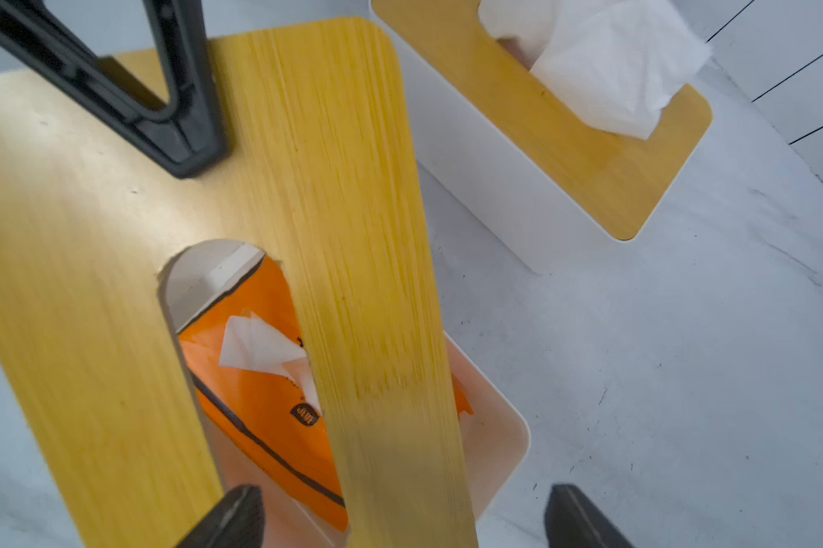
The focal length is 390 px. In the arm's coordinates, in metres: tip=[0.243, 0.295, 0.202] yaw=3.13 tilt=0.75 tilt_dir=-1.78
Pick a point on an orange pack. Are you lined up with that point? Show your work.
Orange pack: at (255, 405)
Going straight down, the gripper lands at: (388, 479)
Offset right in the picture ≈ -0.056 m
Offset up in the picture ≈ 0.020 m
Picture right, in the arm's axes = (cos(yaw), sin(yaw)) = (cos(3.13), sin(3.13)) = (-1.000, 0.012)
Picture up, in the arm's axes = (-sin(yaw), cos(yaw)) = (-0.012, -1.000)
Move = offset right × picture right + offset up × picture up = -0.056 × (-1.000, 0.012) + 0.020 × (-0.012, -1.000) = (0.056, -0.021) m
Goal = tip + move = (0.243, 0.295) + (0.056, -0.021) = (0.299, 0.274) m
Length of the move = √(0.056² + (-0.021)²) = 0.060 m
Lined up (within 0.02 m)? 0.060 ≥ 0.02, so no
